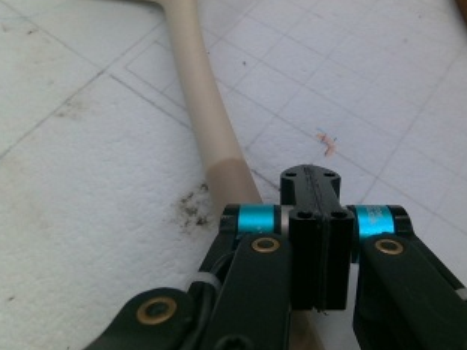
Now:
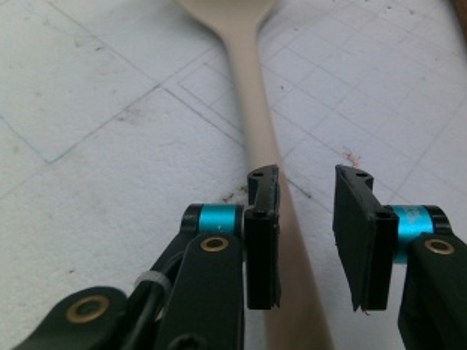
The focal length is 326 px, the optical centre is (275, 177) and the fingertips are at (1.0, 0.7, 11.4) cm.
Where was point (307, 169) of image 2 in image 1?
[276, 158]
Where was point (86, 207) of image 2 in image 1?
[24, 221]
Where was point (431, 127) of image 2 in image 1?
[416, 98]
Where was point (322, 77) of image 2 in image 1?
[290, 47]
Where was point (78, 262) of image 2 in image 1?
[18, 287]
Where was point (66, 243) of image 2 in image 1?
[4, 265]
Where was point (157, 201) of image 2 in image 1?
[107, 208]
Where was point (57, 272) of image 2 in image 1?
out of view
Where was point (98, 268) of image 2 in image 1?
[41, 292]
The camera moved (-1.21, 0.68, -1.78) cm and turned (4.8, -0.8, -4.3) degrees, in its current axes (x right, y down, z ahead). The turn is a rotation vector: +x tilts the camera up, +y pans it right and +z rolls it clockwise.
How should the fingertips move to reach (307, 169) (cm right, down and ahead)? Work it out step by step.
In image 1: (276, 158)
Lens distortion: small
With the camera's turn undone = (276, 158) rotated by (-4.8, 0.8, 4.3) degrees = (281, 186)
Disparity in x = 281 - 307 = -26 px
Pixels from centre = 281 - 275 = 6 px
Depth = (focal length × move right - pixels from centre × move ahead) / disparity = (326 × (-1.21) - 6 × (-1.78)) / (-26) = (-394.46 - (-10.68)) / (-26) = -383.78 / (-26) = 14.8 cm
Right of the camera = (x - centre x) × depth / focal length = (307 - 275) × 14.8 / 326 = 1.5 cm
Down from the camera = (y - centre y) × depth / focal length = (169 - 177) × 14.8 / 326 = -0.4 cm
From the fingertips = (right, down, depth) - fingertips = (1.5, -0.4, 14.8) - (1.0, 0.7, 11.4) = (0.5, -1.1, 3.4) cm
Between the fingers? no
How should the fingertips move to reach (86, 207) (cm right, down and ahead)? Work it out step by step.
In image 1: (24, 221)
Lens distortion: small
With the camera's turn undone = (24, 221) rotated by (-4.8, 0.8, 4.3) degrees = (25, 230)
Disparity in x = 25 - 86 = -61 px
Pixels from centre = 25 - 275 = -250 px
Depth = (focal length × move right - pixels from centre × move ahead) / disparity = (326 × (-1.21) - (-250) × (-1.78)) / (-61) = (-394.46 - 445) / (-61) = -839.46 / (-61) = 13.8 cm
Right of the camera = (x - centre x) × depth / focal length = (86 - 275) × 13.8 / 326 = -8.0 cm
Down from the camera = (y - centre y) × depth / focal length = (207 - 177) × 13.8 / 326 = 1.3 cm
From the fingertips = (right, down, depth) - fingertips = (-8.0, 1.3, 13.8) - (1.0, 0.7, 11.4) = (-9.0, 0.6, 2.4) cm
Between the fingers? no
